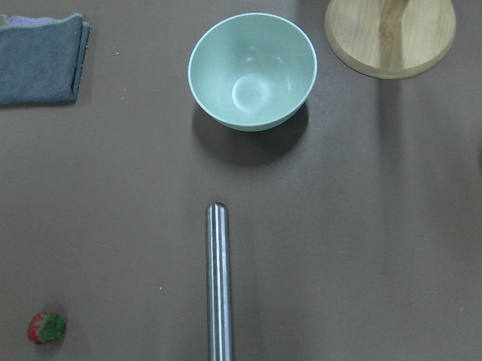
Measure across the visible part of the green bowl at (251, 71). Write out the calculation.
Physical span ≈ 13.1 cm
Opposite edges: (209, 113), (296, 26)
Apparent span = √((296 - 209)² + (113 - 26)²) = 123 px
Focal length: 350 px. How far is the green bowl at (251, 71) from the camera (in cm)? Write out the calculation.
Depth = focal length · physical span / apparent span = 350 · 13.1 / 123 = 37.3 cm
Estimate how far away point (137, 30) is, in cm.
45.9
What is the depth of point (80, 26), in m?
0.456
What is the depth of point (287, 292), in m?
0.351
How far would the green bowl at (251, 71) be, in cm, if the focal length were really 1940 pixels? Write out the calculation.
Depth = focal length · physical span / apparent span = 1940 · 13.1 / 123 = 206.6 cm
